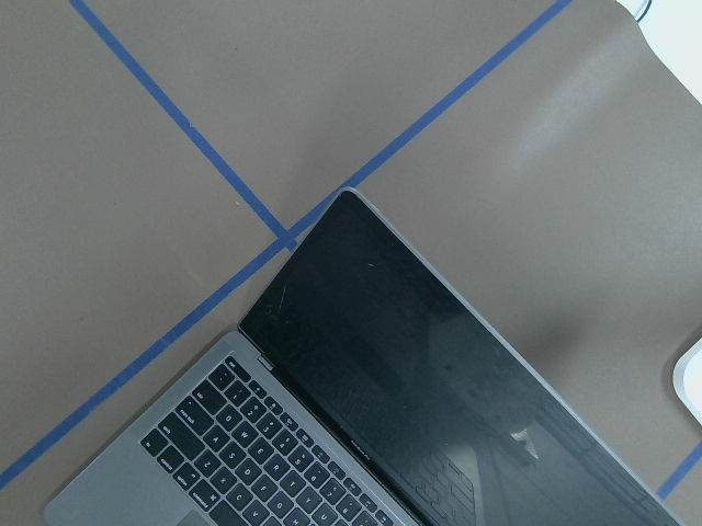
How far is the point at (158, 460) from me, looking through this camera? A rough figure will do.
around 42 cm

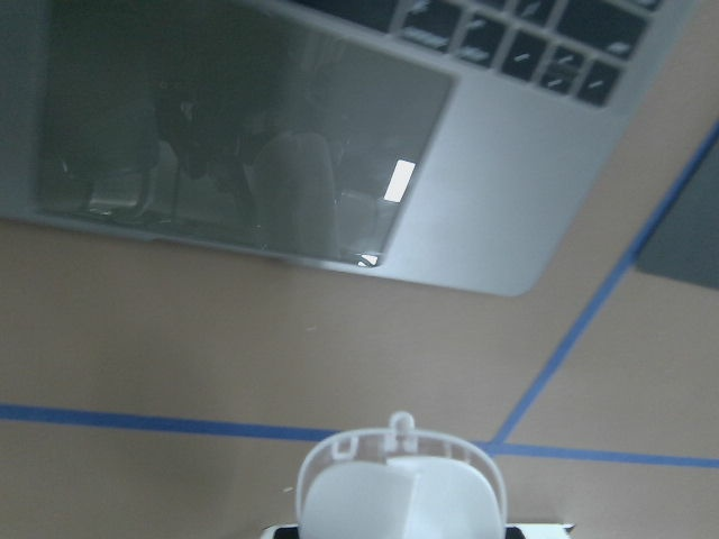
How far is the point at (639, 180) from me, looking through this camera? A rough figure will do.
around 25 cm

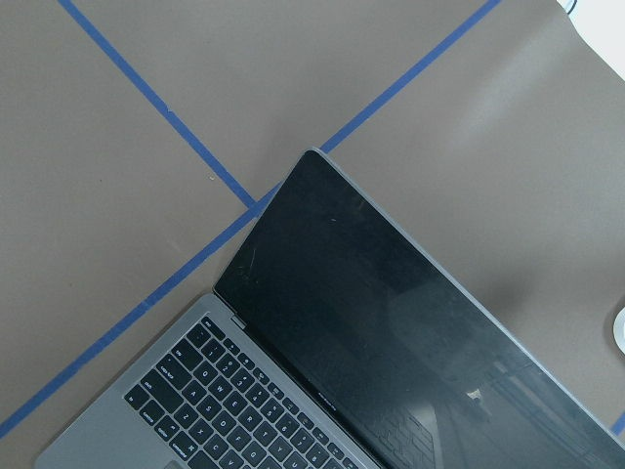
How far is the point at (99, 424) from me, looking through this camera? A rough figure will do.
around 40 cm

